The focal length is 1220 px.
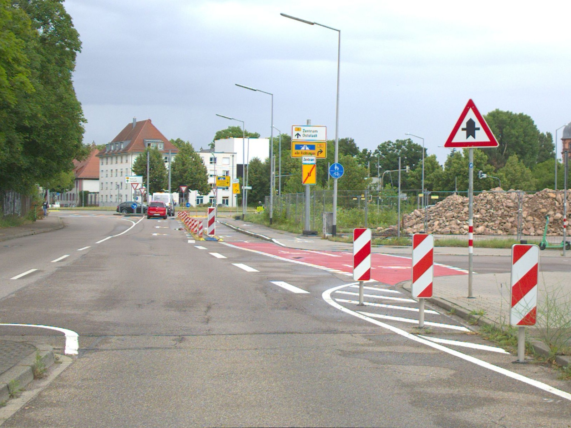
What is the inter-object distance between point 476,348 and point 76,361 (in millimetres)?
4117

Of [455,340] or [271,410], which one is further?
[455,340]

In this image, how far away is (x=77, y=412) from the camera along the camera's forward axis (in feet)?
28.5

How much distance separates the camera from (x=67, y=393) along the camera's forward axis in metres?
9.47

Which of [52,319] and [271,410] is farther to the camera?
[52,319]

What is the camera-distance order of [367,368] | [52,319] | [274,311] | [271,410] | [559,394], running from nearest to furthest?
1. [271,410]
2. [559,394]
3. [367,368]
4. [52,319]
5. [274,311]

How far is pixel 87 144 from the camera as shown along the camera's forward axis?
62559mm

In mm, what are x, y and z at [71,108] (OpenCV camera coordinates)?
(-10749, -5231, 61326)

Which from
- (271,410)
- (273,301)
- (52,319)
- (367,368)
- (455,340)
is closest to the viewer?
(271,410)

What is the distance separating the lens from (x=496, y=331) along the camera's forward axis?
14.0 meters

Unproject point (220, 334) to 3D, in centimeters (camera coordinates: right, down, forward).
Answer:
(-75, 136, 1390)

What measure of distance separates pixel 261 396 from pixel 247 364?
6.36 feet

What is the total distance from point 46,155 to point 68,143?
1.60m

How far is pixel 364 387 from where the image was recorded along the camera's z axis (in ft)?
32.5

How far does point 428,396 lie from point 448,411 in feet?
2.18

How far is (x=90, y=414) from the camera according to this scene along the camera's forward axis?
8626mm

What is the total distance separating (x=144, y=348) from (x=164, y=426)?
4.51 m

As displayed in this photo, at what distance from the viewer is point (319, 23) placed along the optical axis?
48.3m

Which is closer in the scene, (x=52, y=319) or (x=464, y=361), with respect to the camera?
(x=464, y=361)

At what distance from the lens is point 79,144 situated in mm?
61739

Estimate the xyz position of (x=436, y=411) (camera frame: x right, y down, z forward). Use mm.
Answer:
(1102, 1436, 8936)

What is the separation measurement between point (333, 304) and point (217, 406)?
9.17m

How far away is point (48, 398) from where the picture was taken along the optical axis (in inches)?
366
